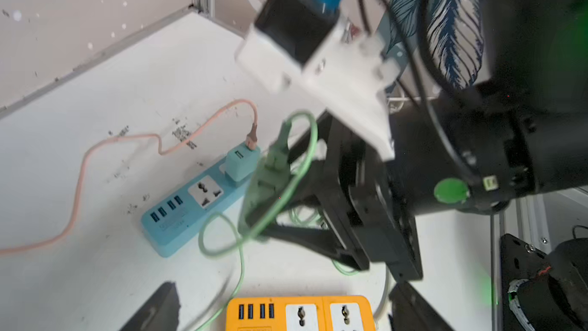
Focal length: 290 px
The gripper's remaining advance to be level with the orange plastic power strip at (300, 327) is 11.7 cm.
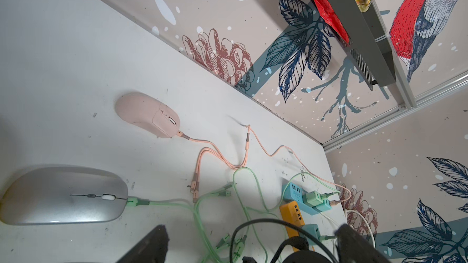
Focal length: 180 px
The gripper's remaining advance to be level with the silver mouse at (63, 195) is 9.5 cm.
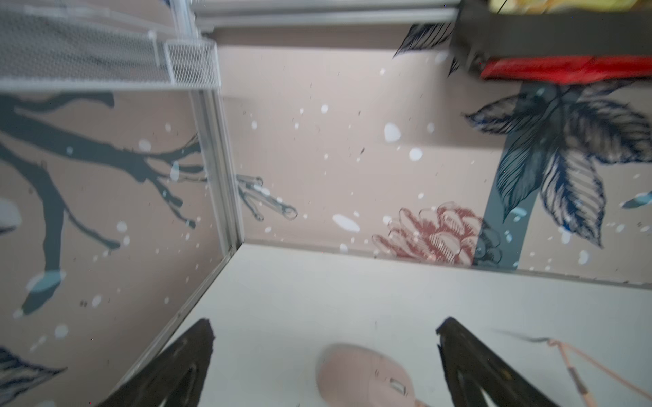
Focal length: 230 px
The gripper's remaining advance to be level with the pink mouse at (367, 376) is 8.2 cm.
